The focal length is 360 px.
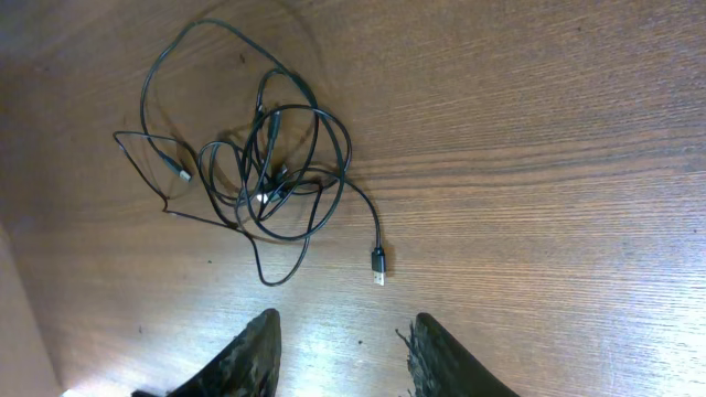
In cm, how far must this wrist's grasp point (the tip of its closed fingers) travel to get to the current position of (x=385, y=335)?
28.1

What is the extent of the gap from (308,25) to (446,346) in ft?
1.023

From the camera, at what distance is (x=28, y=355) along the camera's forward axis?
0.816 metres

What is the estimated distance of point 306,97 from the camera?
0.333 m

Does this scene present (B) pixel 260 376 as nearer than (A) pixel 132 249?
Yes

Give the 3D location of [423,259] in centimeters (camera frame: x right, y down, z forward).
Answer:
(6.4, 5.5, 31.5)

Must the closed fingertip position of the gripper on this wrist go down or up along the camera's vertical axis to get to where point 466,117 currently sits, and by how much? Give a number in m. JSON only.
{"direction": "up", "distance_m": 0.096}

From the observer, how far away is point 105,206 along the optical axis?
558 mm

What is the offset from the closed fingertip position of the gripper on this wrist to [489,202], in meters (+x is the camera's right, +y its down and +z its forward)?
(0.108, -0.031, 0.182)

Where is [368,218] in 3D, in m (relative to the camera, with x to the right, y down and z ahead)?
(0.018, 0.020, 0.333)

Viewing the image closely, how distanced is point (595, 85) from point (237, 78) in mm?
313

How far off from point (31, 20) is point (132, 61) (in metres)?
0.251

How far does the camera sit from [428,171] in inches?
11.60

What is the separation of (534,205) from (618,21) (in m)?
0.126

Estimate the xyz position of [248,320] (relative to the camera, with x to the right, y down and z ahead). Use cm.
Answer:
(-12.8, 15.6, 45.2)

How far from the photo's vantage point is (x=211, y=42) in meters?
0.376

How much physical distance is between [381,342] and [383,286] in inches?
2.49

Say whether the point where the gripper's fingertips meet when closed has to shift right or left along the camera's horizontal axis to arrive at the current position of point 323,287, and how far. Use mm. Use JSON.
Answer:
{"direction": "left", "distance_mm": 27}

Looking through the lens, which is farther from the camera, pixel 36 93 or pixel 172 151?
pixel 36 93

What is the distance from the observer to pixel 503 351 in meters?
0.299

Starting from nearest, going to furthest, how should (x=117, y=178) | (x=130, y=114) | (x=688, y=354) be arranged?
(x=688, y=354)
(x=130, y=114)
(x=117, y=178)

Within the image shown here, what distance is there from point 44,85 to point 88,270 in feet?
1.045

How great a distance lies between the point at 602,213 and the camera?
0.242 meters

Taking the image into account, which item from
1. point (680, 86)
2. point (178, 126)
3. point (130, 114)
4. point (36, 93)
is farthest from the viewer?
point (36, 93)

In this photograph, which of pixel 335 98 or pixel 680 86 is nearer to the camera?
pixel 680 86

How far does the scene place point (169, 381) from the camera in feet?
1.925

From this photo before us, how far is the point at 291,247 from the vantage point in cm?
38.8
